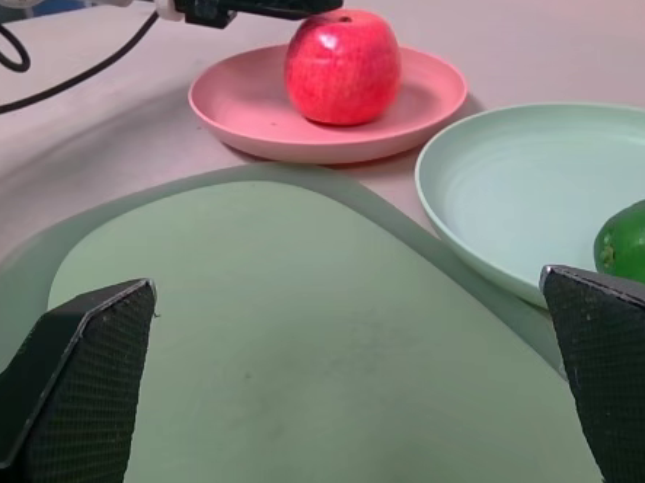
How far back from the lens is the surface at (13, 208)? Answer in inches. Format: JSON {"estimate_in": 13}
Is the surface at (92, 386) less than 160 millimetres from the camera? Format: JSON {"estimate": true}
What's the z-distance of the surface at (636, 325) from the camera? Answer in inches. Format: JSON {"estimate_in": 3}
